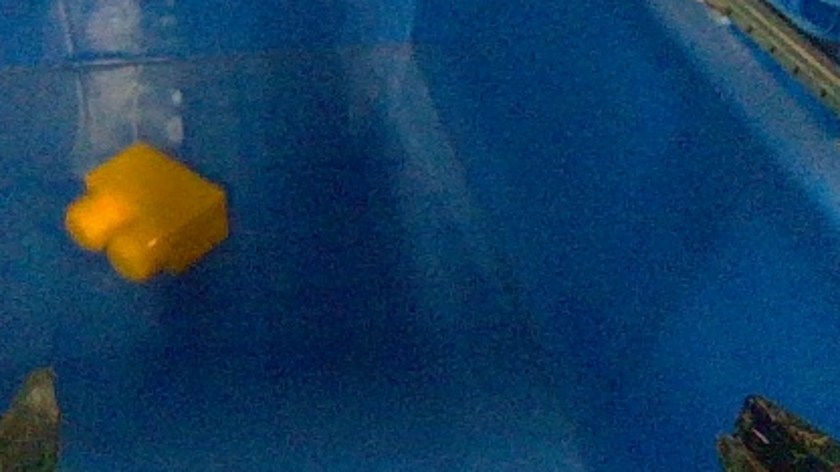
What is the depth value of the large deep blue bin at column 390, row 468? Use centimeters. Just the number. 33.0
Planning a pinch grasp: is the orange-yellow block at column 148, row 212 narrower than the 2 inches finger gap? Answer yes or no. no
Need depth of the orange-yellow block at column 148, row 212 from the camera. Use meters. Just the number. 0.391
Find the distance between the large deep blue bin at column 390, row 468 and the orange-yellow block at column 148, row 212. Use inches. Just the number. 6.5
